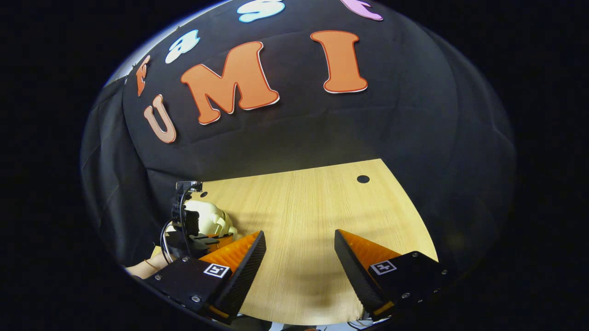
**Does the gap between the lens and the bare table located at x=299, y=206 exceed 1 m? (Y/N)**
N

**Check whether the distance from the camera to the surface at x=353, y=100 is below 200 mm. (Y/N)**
N

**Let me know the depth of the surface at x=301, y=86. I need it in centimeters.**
41.7 cm

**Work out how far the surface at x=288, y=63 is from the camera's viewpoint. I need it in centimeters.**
35.1 cm

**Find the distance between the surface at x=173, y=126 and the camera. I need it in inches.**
20.0 in

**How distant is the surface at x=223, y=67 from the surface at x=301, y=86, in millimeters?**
291 mm

